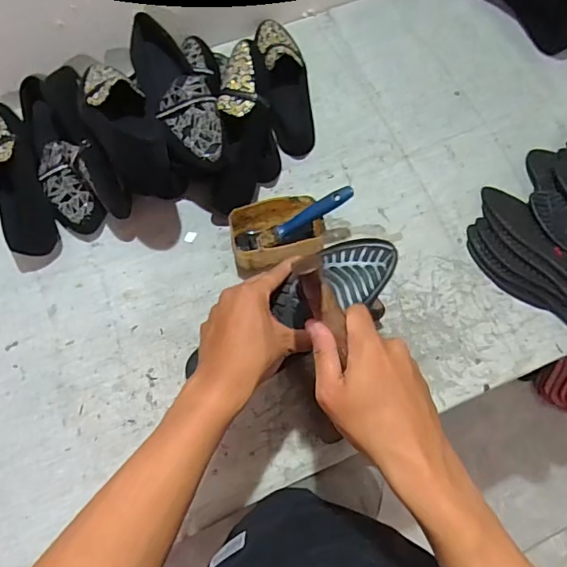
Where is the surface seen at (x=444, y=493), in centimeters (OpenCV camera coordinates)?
(10.9, 14.2, 32.8)

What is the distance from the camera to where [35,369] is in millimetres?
631

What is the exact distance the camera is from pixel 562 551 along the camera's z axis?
48.03 inches

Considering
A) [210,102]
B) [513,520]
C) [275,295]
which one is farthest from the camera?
[513,520]

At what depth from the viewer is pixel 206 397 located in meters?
0.402

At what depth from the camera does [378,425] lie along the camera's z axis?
35.5 centimetres

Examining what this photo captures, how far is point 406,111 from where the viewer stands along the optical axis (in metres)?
0.785

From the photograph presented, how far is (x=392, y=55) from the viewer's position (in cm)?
82.1

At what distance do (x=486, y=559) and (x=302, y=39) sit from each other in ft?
2.574

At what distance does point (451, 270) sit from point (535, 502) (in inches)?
35.98

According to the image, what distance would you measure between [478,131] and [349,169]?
0.725ft

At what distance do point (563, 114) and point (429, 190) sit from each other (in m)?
0.262

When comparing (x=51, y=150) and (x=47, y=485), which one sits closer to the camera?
(x=47, y=485)

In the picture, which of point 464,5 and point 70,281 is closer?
point 70,281

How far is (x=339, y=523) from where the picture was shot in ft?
1.634

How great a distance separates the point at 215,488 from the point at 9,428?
0.269m

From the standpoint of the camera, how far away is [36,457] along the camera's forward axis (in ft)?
1.957

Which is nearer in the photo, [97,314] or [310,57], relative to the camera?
[97,314]

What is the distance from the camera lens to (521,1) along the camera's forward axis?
858mm

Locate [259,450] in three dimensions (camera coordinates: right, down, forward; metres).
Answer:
(-0.030, 0.210, 0.613)

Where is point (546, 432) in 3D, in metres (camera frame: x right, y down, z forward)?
(0.710, 0.404, 1.313)

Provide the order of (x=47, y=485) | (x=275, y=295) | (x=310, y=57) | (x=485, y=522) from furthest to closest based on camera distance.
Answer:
1. (x=310, y=57)
2. (x=47, y=485)
3. (x=275, y=295)
4. (x=485, y=522)

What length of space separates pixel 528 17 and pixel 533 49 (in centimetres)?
8.8
